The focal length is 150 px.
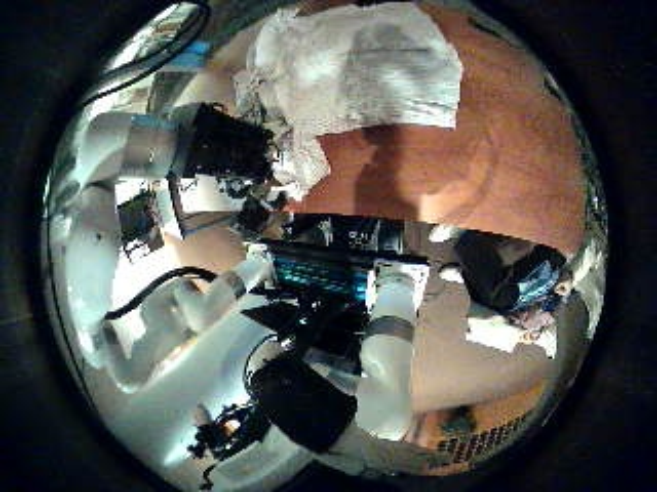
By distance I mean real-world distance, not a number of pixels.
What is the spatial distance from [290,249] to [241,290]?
200 mm

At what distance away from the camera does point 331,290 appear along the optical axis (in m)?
0.46

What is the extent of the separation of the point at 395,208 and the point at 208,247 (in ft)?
9.81

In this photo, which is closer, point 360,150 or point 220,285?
point 360,150

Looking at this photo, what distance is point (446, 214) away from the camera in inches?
8.18

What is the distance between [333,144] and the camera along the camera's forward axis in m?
0.24

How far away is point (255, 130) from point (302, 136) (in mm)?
102

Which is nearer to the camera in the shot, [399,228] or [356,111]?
[356,111]

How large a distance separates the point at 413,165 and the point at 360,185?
3.73 inches

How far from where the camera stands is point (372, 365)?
18.3cm

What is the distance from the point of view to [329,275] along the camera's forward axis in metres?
0.44

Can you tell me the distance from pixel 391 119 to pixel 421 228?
0.86 meters

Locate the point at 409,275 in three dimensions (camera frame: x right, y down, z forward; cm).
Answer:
(19.9, 7.7, 32.4)

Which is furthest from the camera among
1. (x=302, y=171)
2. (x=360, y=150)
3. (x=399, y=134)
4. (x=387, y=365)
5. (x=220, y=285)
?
(x=220, y=285)

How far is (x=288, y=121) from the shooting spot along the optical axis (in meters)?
0.23

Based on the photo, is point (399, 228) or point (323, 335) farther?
point (399, 228)

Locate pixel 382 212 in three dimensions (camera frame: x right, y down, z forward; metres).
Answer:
(0.104, -0.052, 0.257)

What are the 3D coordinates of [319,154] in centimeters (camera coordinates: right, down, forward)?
(-0.7, -15.8, 25.7)

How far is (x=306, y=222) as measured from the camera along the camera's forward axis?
59.8cm

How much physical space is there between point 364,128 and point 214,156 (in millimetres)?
222

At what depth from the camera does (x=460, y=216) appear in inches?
7.75

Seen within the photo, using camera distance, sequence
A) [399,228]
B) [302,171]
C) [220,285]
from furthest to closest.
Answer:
[399,228]
[220,285]
[302,171]

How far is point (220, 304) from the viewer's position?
369mm
